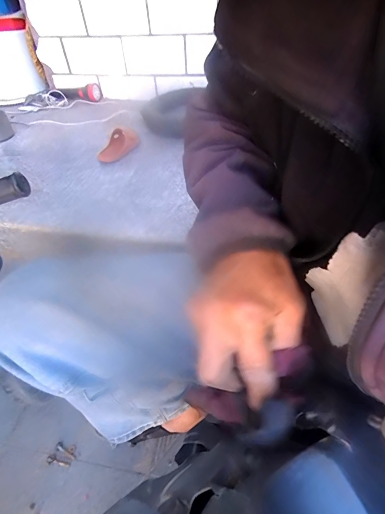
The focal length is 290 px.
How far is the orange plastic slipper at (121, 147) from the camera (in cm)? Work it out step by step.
Edge pixels: (101, 162), (133, 130)
Actual span parallel to the image plane ≈ 18.1 cm
Span in the image = √((133 − 101)² + (162 − 130)²) = 45 px
Distance = focal length × actual span / span in the image = 290 × 18.1 / 45 = 116.6 cm
